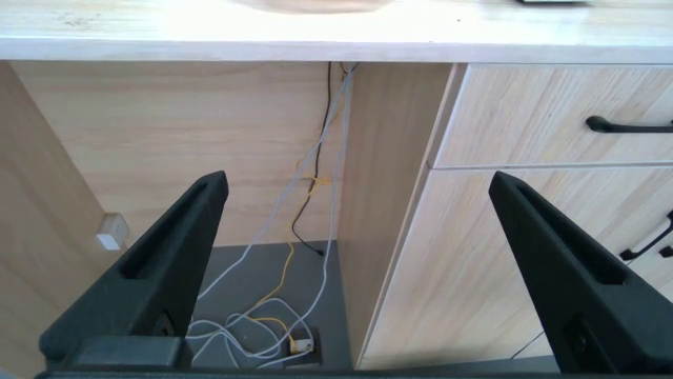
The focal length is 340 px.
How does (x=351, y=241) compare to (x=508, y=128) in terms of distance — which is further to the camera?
(x=351, y=241)

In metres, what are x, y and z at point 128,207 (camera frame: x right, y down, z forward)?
(-0.647, 0.024, 1.081)

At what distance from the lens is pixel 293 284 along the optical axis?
1.157 meters

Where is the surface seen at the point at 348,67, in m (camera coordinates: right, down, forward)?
(0.031, -0.298, 0.777)

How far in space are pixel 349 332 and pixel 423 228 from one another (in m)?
0.664

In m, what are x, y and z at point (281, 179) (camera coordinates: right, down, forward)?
(-0.162, -0.061, 1.040)

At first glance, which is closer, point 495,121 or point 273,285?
point 495,121

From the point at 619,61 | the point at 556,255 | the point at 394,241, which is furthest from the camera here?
the point at 394,241

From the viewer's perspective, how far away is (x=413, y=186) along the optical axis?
45.2cm

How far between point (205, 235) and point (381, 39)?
24.5cm

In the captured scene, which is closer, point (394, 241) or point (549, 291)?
point (549, 291)

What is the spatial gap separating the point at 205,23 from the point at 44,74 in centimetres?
72.6

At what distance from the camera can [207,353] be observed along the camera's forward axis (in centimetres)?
102.4

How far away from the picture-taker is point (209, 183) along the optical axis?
0.119 metres

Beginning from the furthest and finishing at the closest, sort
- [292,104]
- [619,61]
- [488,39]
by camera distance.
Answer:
1. [292,104]
2. [619,61]
3. [488,39]

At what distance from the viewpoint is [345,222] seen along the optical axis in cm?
101.9

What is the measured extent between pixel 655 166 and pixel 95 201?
127.8cm

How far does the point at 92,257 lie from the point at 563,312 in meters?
1.203

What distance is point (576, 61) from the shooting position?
1.090 feet

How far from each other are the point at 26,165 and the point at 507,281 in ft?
3.448

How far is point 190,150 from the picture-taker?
3.075 ft

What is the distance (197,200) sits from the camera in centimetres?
10.9

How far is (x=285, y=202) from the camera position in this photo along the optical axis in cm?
111.3
